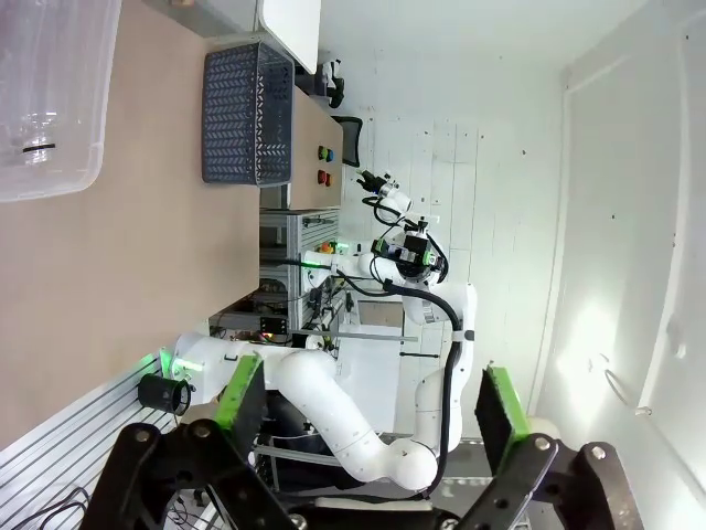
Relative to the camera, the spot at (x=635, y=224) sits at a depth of 2.18 metres.
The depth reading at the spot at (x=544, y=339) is 3.58 metres.
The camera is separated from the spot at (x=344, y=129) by 3.49 metres.
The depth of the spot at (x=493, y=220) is 3.54 metres.
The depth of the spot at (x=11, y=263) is 0.34 metres.
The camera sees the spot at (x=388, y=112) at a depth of 3.57 metres.
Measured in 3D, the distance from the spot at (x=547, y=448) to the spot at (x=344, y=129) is 3.65 metres.
